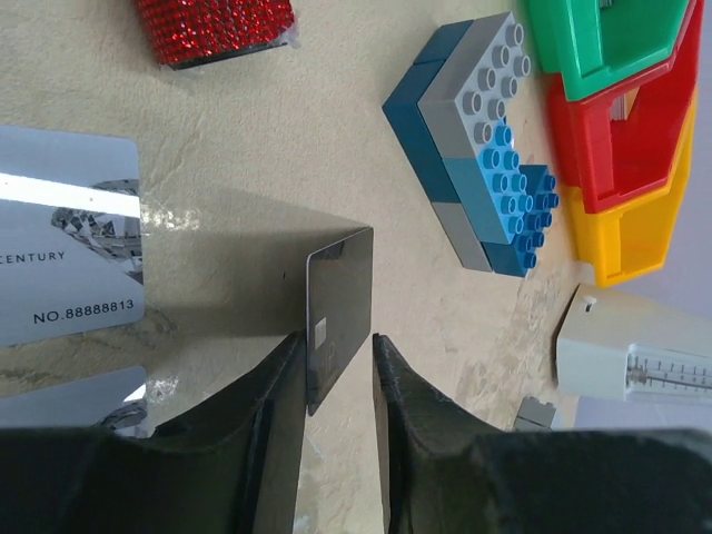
the brick block at 478,146 forward separation from the fingertips along the tool axis:
0.091 m
the brick block at 478,146 lateral side vs the fingertips:
Right
the dark card at 339,302 from gripper fingertips:
0.024 m
